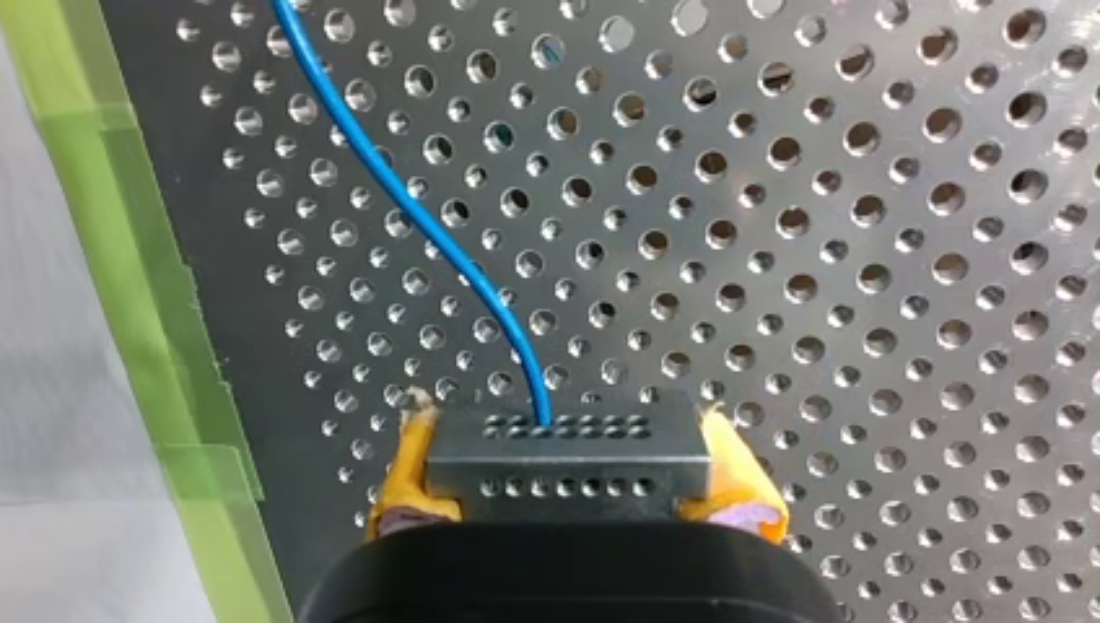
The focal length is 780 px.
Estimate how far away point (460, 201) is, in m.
0.24
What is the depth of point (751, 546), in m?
0.08
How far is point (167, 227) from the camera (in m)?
0.27
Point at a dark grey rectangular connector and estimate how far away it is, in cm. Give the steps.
Position in the image: (600, 468)
Endpoints: (428, 468), (707, 453)
Size in pixels = sqrt((707 - 428)^2 + (468 - 453)^2) = 279 px
Real size ≈ 4.0 cm
Depth = focal length * real size / size in pixels = 780 * 4.0 / 279 = 11.2 cm
